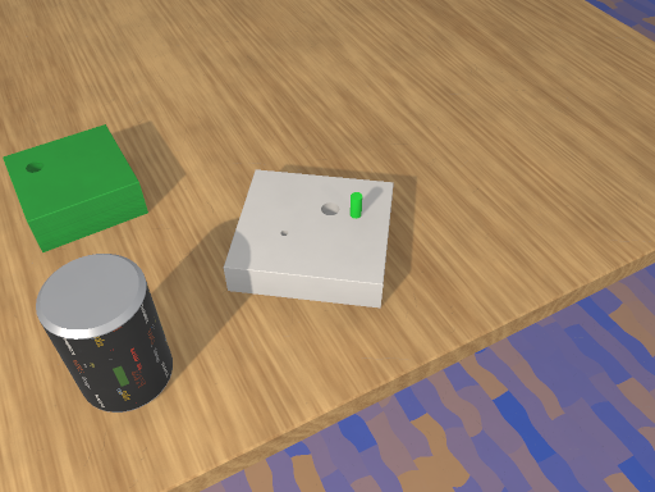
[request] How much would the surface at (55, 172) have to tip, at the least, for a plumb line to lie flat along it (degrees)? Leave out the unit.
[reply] 90
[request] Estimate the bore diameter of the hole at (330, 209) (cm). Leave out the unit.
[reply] 1.7
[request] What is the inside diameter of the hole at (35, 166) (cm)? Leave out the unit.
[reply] 1.7
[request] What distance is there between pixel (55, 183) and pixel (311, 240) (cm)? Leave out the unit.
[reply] 25.6
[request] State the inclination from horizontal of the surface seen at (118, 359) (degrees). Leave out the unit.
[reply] 90
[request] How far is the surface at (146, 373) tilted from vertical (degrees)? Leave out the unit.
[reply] 0
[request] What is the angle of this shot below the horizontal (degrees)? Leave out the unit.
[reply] 48
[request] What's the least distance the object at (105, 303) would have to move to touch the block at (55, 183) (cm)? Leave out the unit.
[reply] 13.2
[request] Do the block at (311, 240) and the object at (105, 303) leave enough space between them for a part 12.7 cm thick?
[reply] No.
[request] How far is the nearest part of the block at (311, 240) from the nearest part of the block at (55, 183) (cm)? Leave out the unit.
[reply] 10.4
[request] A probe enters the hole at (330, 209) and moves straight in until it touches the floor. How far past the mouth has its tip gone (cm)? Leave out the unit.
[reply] 1.2
